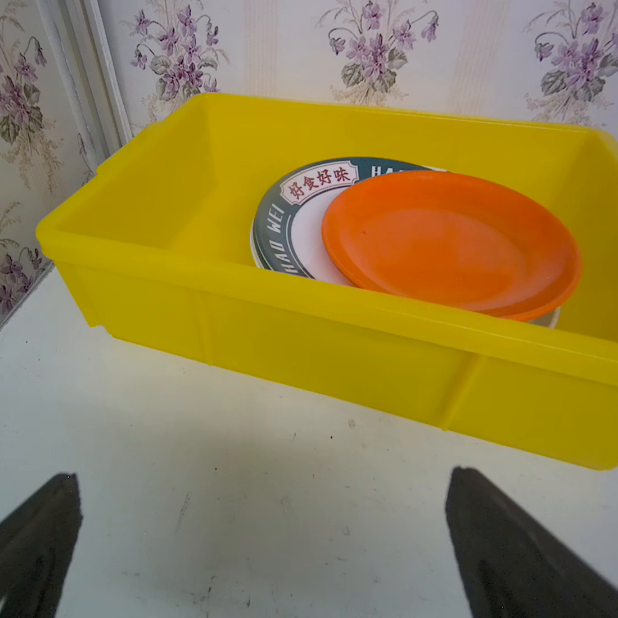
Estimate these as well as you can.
> How big is the sideways gap from the hand to the plates seen at 309,239, and which way (cm)? Roughly is fine. Number only. Count right as positive.
+3
> How far ahead along the tool axis is the green-rimmed plate seen at 274,223 from the TCP (cm)? Roughly is fine. Number only.
20
> How far must you still advance to be level with the plates seen at 309,239 (cm)? Roughly is fine. Number only.
20
> From the jaws, how far left or right is the green-rimmed plate seen at 274,223 (cm)? Roughly is fine. Number only. Positive means right.
+1
